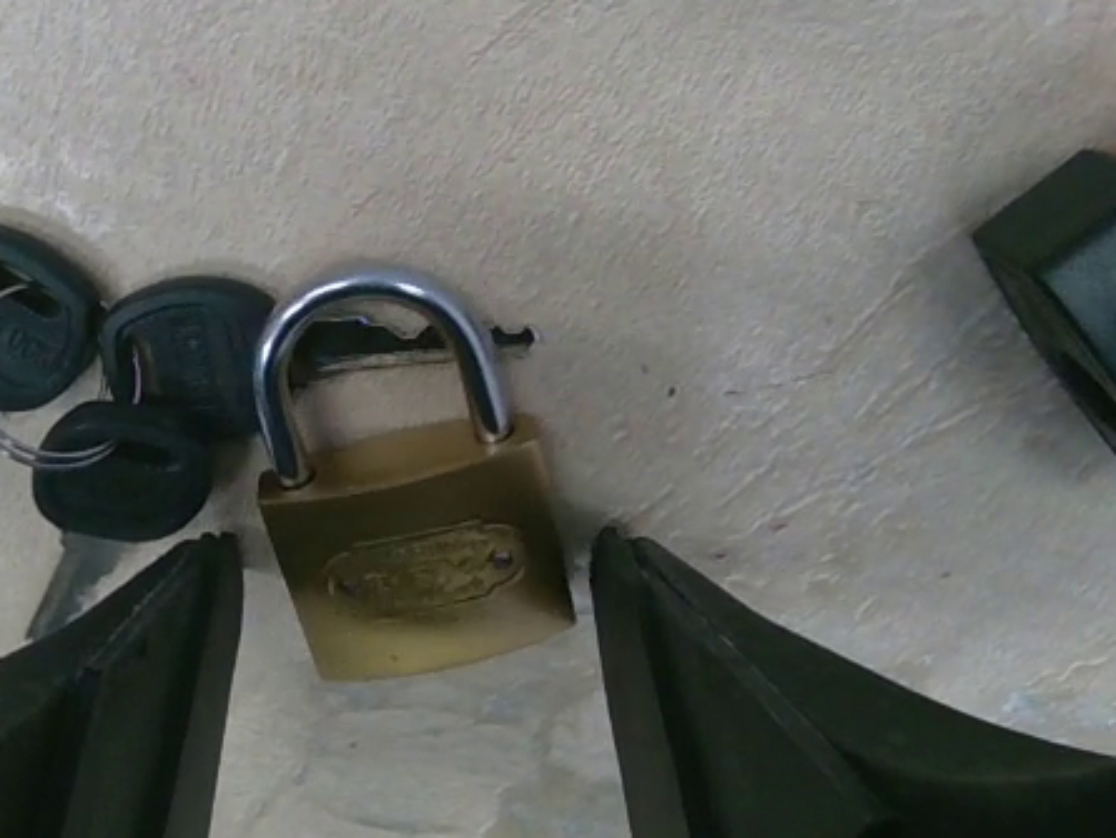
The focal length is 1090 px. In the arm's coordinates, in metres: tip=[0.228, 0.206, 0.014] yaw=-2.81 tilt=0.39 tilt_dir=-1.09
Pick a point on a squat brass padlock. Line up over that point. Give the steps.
Squat brass padlock: at (415, 560)
Where the gripper would land: (419, 538)
Gap right in the image ≈ 0.000 m
Gap up in the image ≈ -0.001 m
Image right, in the arm's axes = (cos(yaw), sin(yaw)) = (cos(-2.81), sin(-2.81)) = (-0.946, -0.326)
Image up, in the arm's axes = (-sin(yaw), cos(yaw)) = (0.326, -0.946)
Move = gap right × image right + gap up × image up = 0.000 × (-0.946, -0.326) + (-0.001) × (0.326, -0.946) = (0.000, 0.001) m
New position = tip + move = (0.228, 0.206) + (0.000, 0.001) = (0.228, 0.207) m
Distance to move = √(0.000² + 0.001²) = 0.001 m
Lined up before moving (within 0.02 m)? 0.001 < 0.02, so yes
